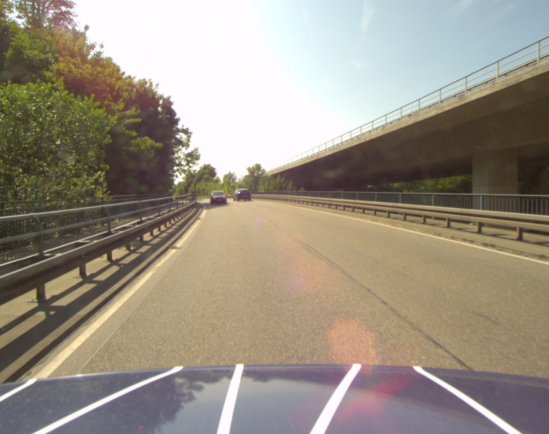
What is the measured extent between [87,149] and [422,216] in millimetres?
12941

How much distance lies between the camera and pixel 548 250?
819 centimetres

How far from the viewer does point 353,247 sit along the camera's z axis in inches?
379

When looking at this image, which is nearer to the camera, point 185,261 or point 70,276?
point 70,276

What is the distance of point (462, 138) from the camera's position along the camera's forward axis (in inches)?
1144

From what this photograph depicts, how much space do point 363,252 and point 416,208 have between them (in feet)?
22.9

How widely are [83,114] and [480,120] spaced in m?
26.6

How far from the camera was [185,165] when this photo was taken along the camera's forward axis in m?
44.6

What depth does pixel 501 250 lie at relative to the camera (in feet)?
27.6

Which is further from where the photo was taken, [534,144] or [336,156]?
[336,156]

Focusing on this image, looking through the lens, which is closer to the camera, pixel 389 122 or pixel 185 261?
pixel 185 261

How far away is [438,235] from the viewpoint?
10.9 metres

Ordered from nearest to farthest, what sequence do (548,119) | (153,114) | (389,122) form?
1. (548,119)
2. (389,122)
3. (153,114)

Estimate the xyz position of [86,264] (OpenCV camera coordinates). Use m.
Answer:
(-3.07, 0.77, 5.40)

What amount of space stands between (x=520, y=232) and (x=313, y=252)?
4452 mm

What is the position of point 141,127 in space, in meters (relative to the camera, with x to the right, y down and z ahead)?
(-15.22, -10.12, 37.23)

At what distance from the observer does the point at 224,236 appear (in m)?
12.3

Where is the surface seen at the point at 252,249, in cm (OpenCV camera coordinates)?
(-66, 86, 962)

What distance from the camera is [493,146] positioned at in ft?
88.4

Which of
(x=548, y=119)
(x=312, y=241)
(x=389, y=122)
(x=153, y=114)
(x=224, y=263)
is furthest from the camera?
(x=153, y=114)

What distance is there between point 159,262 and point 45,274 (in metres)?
3.67

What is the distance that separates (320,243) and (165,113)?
37.2m

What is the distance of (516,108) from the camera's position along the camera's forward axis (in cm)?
2358
